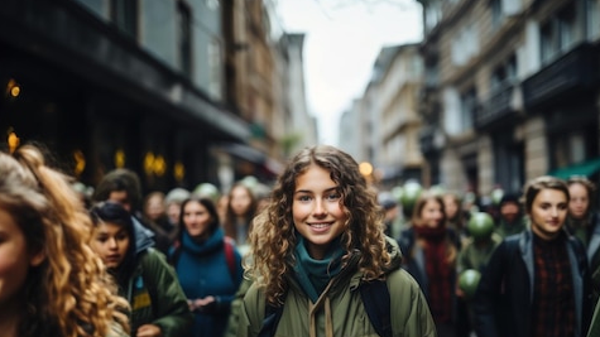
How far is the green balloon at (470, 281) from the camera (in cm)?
531.2
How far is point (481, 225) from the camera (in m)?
5.820
